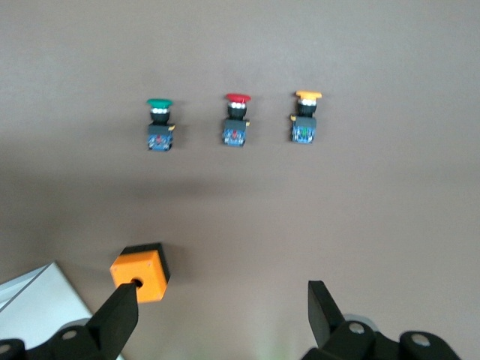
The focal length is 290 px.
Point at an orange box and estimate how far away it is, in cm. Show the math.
Pixel: (140, 271)
Edges: (134, 246), (145, 302)
Size in the image = √((145 - 134)² + (302 - 246)²) = 57 px
Real size ≈ 9.9 cm
Distance = focal length × real size / size in the image = 290 × 9.9 / 57 = 50.4 cm
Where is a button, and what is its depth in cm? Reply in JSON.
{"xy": [159, 124], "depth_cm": 44.8}
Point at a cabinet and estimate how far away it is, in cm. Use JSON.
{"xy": [37, 300], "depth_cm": 47.8}
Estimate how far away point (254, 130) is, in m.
0.473
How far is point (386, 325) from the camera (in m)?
0.598
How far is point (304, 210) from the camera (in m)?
0.517
